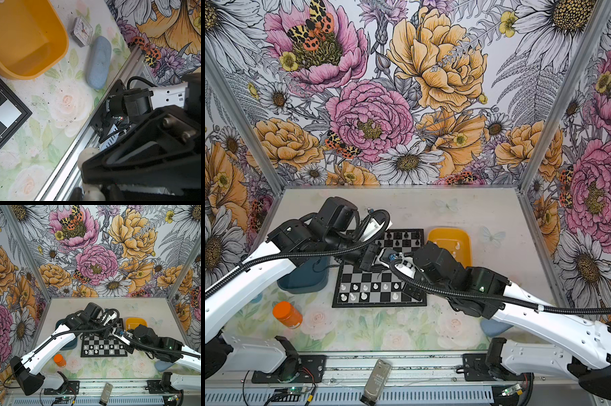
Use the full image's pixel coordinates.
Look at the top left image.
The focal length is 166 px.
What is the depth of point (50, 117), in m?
0.39
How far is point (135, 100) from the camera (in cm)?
41.9
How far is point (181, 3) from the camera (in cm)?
53.1
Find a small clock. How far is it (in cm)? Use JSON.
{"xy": [82, 31], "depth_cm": 45.7}
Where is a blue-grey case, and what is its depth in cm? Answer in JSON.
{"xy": [99, 62], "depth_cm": 47.2}
